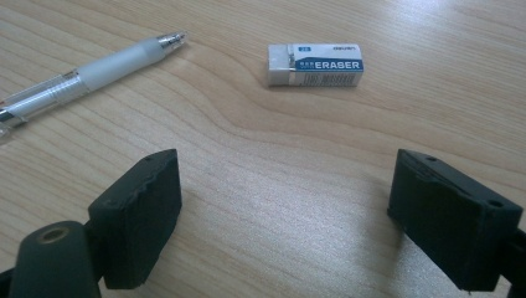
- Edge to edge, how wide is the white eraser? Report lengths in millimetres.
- 19 millimetres.
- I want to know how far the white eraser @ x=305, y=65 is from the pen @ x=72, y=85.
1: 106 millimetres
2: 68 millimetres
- 1: 106 millimetres
